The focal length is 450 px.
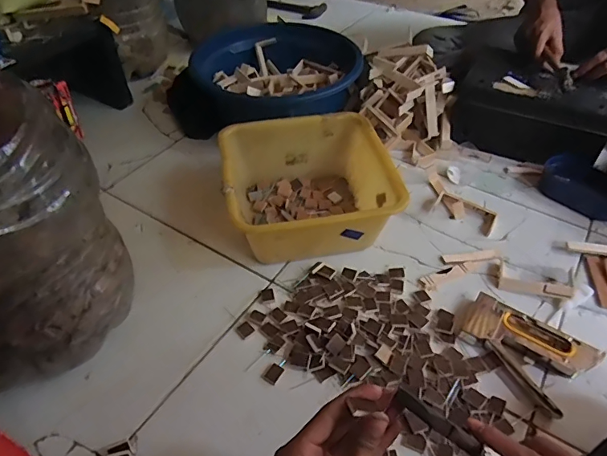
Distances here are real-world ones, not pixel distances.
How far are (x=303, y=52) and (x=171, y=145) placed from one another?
36.7 cm

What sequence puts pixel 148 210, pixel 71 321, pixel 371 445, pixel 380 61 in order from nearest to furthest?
pixel 371 445 → pixel 71 321 → pixel 148 210 → pixel 380 61

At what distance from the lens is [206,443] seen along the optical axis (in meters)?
0.54

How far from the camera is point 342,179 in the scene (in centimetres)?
87.0

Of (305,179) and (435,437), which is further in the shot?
(305,179)

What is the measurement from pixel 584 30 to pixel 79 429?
1.37 meters

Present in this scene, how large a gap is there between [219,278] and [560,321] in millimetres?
515

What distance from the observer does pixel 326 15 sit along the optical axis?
4.842ft

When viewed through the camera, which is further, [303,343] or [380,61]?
[380,61]

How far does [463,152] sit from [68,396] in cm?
79.5

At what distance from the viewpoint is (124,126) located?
1.00 metres

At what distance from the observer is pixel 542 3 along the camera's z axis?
91.4 cm

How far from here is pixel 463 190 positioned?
2.815 ft

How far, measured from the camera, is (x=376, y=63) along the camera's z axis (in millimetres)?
921

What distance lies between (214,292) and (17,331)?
266 mm

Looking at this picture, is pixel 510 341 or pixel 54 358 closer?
pixel 54 358

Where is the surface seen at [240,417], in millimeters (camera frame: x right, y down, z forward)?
(-79, 236, 565)

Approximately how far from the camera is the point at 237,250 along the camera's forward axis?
2.463 ft

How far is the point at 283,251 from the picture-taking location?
699 mm

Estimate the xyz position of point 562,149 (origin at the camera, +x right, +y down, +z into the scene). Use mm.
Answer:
(492, -149, 860)

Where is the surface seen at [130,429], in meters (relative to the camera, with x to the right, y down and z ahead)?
(-0.208, 0.242, 0.544)

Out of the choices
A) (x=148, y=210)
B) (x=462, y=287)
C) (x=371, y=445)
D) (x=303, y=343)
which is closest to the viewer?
(x=371, y=445)

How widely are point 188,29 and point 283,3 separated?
1.282 feet
